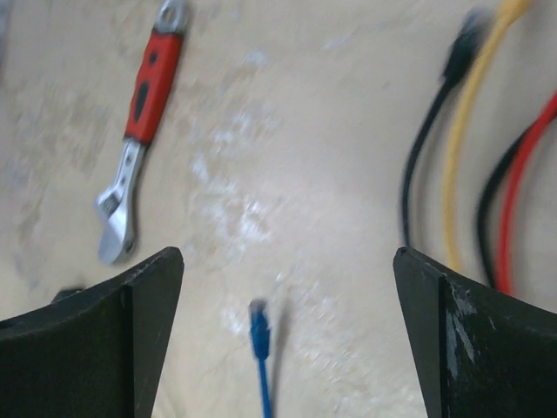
(1) Quick one: how much further out is pixel [471, 88] than pixel [446, 356] in cm?
Solution: 11.7 centimetres
(2) Do you think pixel [193, 98] or pixel [73, 204] is closer to the camera?
Solution: Pixel [193, 98]
(3) Is it the case that pixel [449, 246] is closer to the camera than pixel [257, 146]?
Solution: Yes
(4) how far is pixel [446, 356] from pixel [257, 146] in real life
Report lengths in cm.
Solution: 22.8 centimetres
